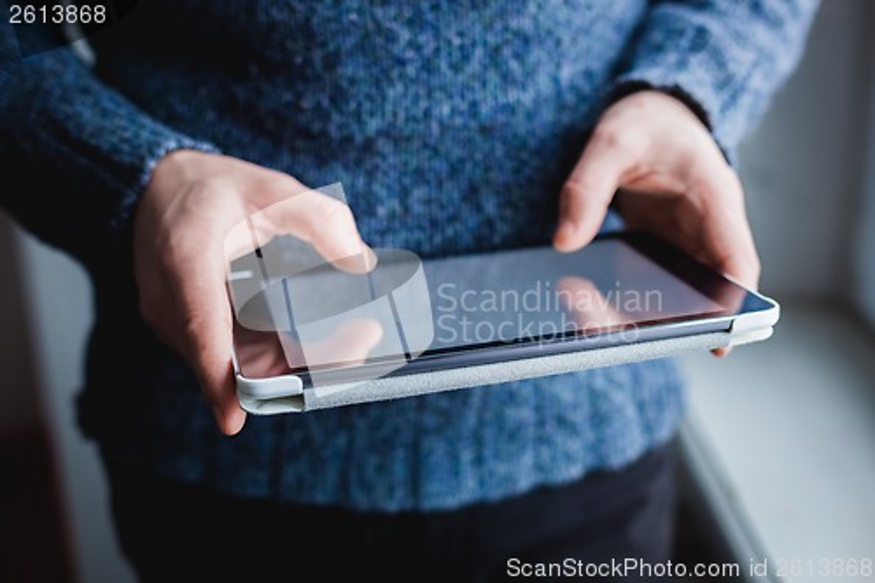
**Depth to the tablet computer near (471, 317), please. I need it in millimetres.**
641 millimetres

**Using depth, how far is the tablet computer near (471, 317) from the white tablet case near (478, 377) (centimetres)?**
6.6 centimetres

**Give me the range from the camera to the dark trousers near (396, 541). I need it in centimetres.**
73.2 centimetres

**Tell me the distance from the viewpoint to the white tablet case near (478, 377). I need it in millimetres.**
580 millimetres

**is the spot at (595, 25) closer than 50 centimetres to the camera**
No

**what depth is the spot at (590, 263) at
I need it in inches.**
27.6 inches

